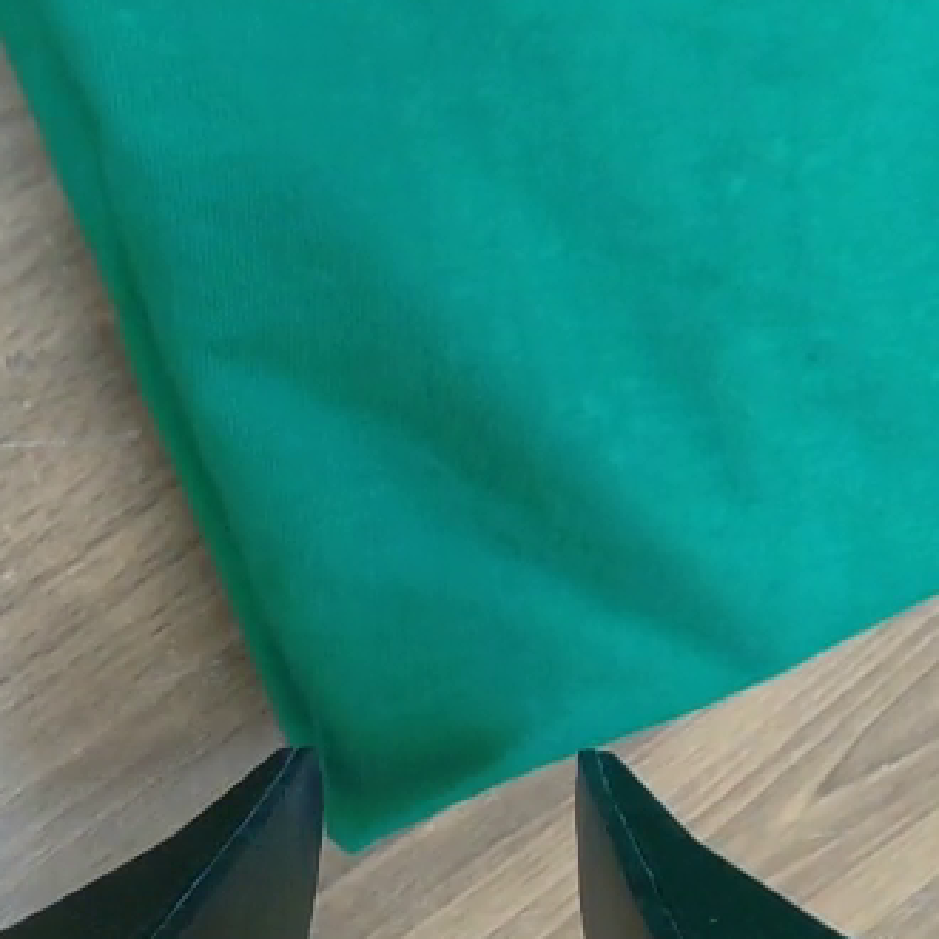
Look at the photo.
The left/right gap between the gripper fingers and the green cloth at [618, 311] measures 22 mm to the right.
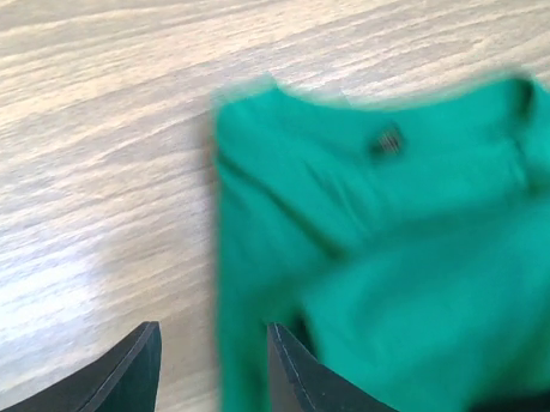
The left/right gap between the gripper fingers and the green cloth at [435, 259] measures 111 mm to the right.
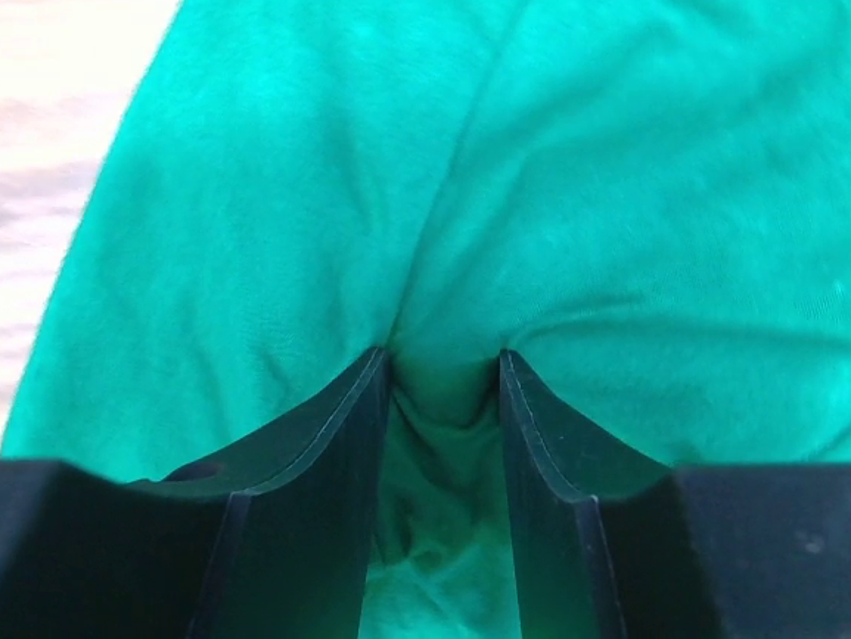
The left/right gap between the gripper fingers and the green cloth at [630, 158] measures 46 mm to the right.
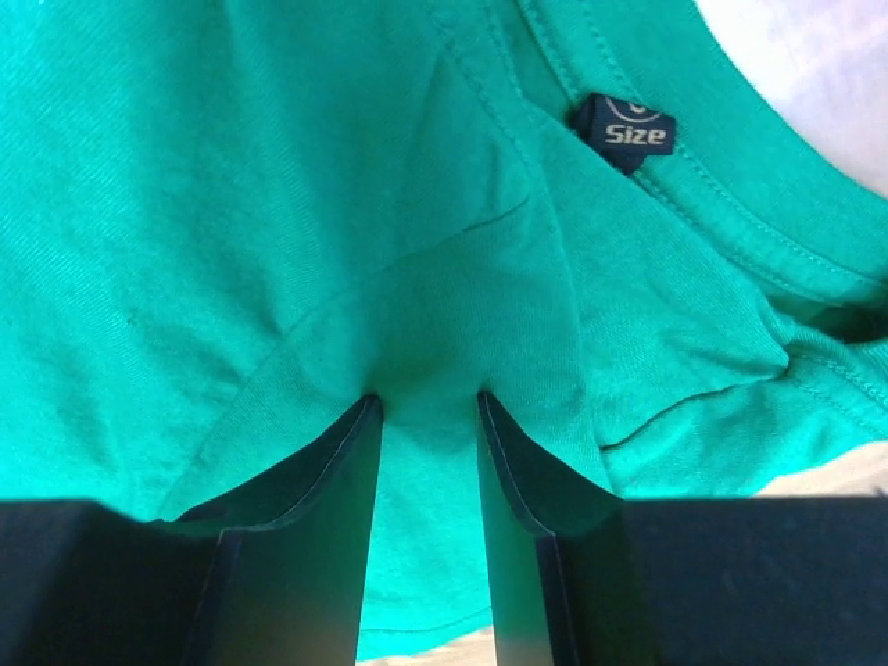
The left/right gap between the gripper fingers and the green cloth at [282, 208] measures 30 mm to the left.
